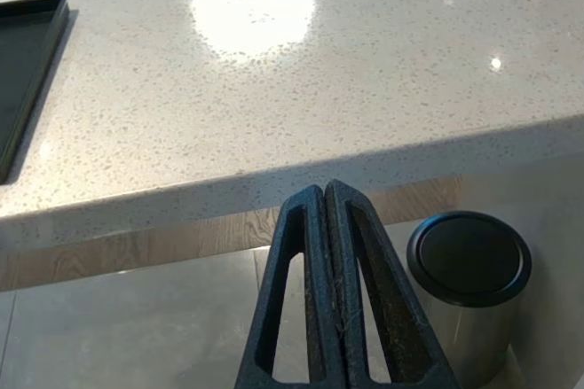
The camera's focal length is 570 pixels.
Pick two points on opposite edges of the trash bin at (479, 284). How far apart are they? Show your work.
Actual size ≈ 28.2 cm
Opposite edges: (450, 212), (506, 352)
Size in the image = √((506 − 450)² + (352 − 212)²) = 151 px
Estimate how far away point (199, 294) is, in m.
1.33
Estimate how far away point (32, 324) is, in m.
1.33
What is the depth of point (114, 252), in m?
1.44
